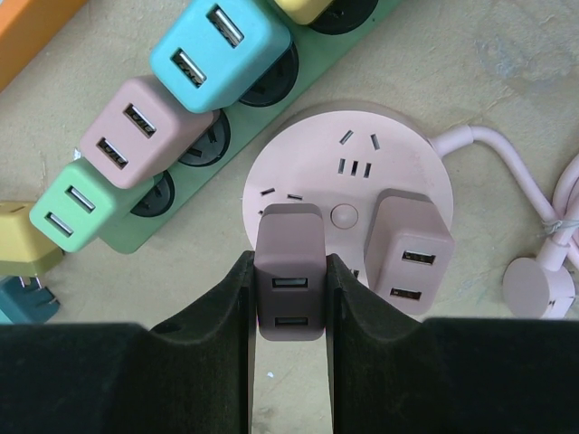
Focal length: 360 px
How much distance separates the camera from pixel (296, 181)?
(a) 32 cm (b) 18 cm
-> (b)
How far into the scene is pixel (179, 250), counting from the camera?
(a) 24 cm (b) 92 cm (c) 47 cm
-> (a)
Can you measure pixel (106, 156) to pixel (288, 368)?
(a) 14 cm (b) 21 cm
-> (b)
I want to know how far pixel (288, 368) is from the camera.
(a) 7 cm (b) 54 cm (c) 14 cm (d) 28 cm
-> (d)
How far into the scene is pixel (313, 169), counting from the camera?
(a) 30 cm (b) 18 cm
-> (b)
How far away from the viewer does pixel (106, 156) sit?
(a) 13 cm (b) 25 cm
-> (a)
